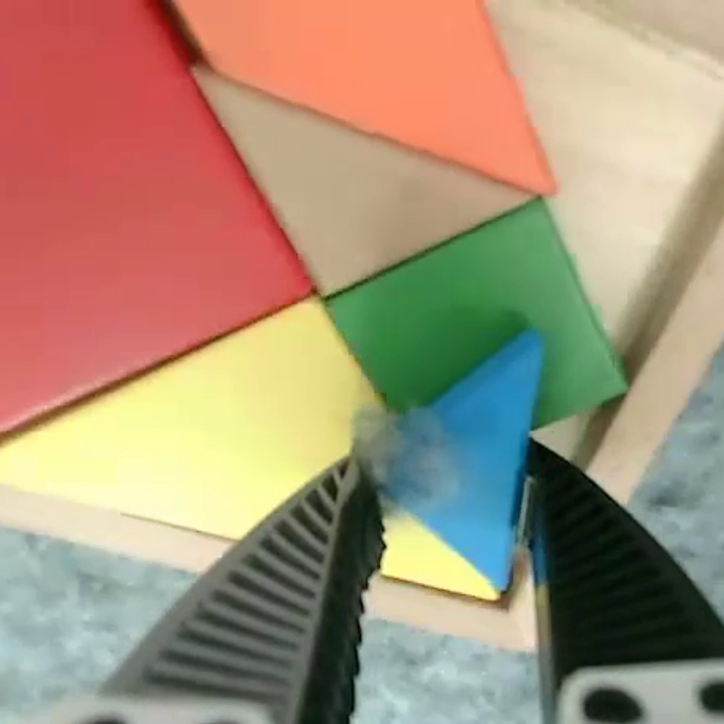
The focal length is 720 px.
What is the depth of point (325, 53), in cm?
8.9
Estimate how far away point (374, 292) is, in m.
0.10
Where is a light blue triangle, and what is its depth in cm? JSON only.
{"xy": [483, 412], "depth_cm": 10.3}
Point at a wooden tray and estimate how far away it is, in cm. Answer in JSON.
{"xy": [691, 119], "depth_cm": 9.8}
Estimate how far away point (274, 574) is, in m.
0.10
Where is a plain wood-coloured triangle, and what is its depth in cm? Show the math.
Location: (360, 201)
Edges: (310, 269), (362, 133)
Apparent size = √((362 − 310)² + (269 − 133)²) = 146 px
Actual size ≈ 2.0 cm
Depth = focal length × actual size / apparent size = 720 × 2.0 / 146 = 9.9 cm
